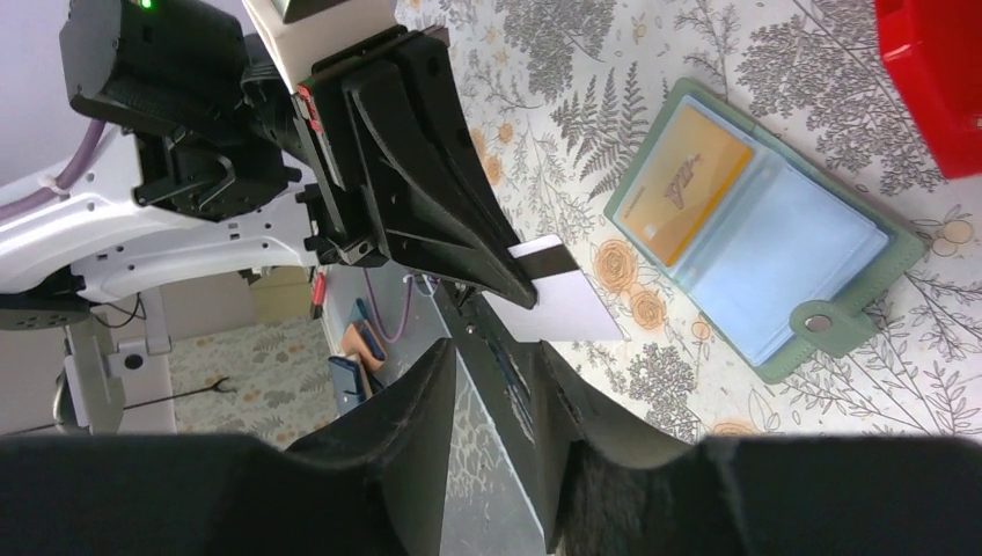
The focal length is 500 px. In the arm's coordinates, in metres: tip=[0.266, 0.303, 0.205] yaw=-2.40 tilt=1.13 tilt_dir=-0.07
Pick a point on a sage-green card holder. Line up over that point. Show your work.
Sage-green card holder: at (778, 251)
Spot straight below the gripper: (800, 284)
Offset right in the image ≈ -0.013 m
Offset up in the image ≈ 0.016 m
Image right, in the arm's axes = (cos(yaw), sin(yaw)) = (cos(-2.40), sin(-2.40)) = (-0.737, -0.675)
Image up, in the arm's axes = (-sin(yaw), cos(yaw)) = (0.675, -0.737)
Move = offset right · image right + offset up · image up = -0.013 · (-0.737, -0.675) + 0.016 · (0.675, -0.737) = (0.020, -0.003) m
Goal = tip + move = (0.266, 0.303) + (0.020, -0.003) = (0.286, 0.300) m
Distance to move = √(0.020² + (-0.003)²) = 0.02022 m
Lined up before moving (within 0.02 m)? 0.02022 ≥ 0.02, so no
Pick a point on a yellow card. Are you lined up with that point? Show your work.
Yellow card: at (701, 156)
Spot straight below the gripper: (800, 284)
Offset right in the image ≈ -0.060 m
Offset up in the image ≈ 0.067 m
Image right, in the arm's axes = (cos(yaw), sin(yaw)) = (cos(-2.40), sin(-2.40)) = (-0.737, -0.675)
Image up, in the arm's axes = (-sin(yaw), cos(yaw)) = (0.675, -0.737)
Move = offset right · image right + offset up · image up = -0.060 · (-0.737, -0.675) + 0.067 · (0.675, -0.737) = (0.089, -0.009) m
Goal = tip + move = (0.266, 0.303) + (0.089, -0.009) = (0.355, 0.294) m
Distance to move = √(0.089² + (-0.009)²) = 0.089 m
Lined up (within 0.02 m)? 0.089 ≥ 0.02, so no
